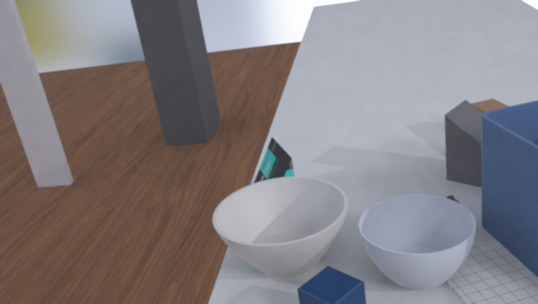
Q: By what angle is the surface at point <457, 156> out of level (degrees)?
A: 90
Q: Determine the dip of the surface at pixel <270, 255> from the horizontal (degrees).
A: 65
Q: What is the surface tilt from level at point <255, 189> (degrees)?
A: 73
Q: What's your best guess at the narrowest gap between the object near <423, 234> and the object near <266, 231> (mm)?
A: 13
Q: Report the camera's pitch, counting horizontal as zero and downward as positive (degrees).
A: 23
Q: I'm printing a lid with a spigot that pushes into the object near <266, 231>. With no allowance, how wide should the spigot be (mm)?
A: 122
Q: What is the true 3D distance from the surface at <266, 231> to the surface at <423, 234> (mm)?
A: 156
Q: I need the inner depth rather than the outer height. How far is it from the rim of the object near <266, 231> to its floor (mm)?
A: 48
